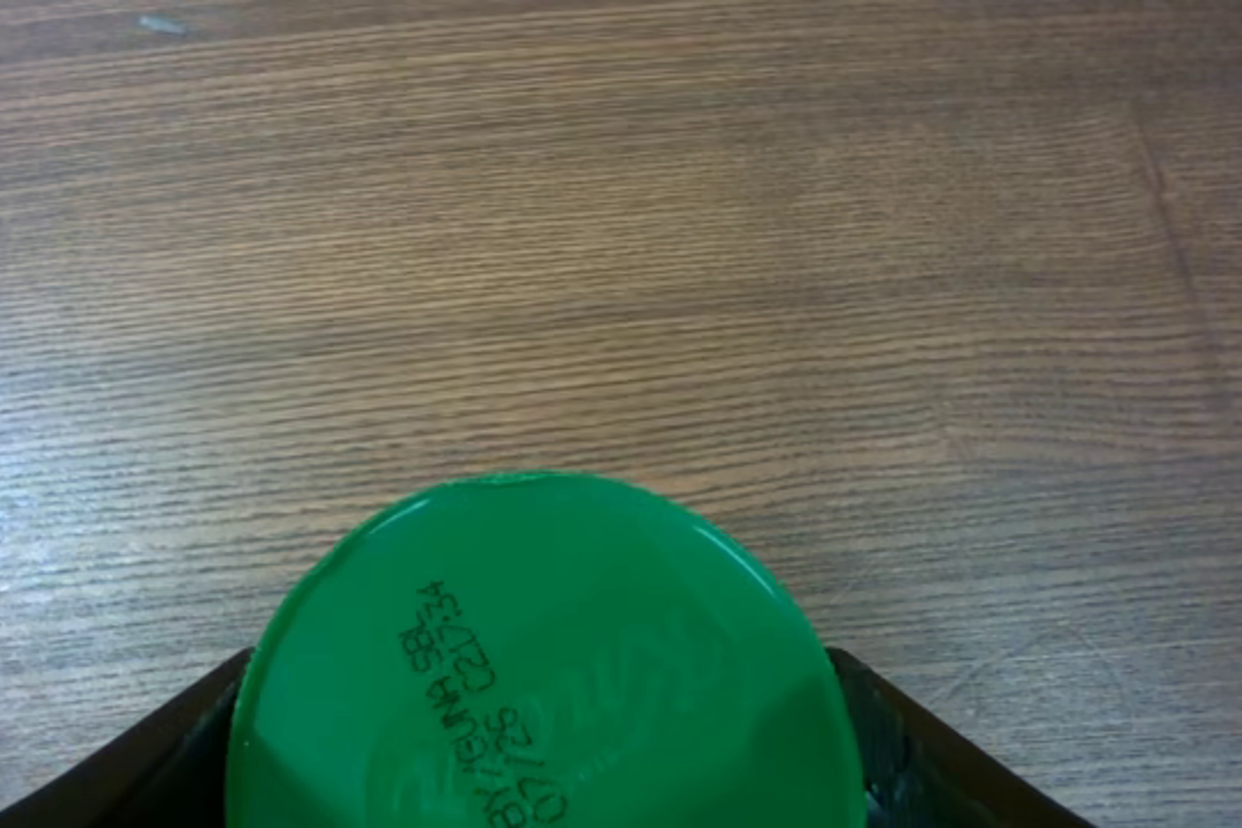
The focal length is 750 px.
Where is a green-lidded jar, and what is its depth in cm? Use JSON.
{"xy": [541, 663], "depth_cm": 7.1}
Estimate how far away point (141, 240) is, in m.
0.198
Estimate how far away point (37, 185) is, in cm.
20.3
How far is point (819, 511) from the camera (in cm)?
17.8
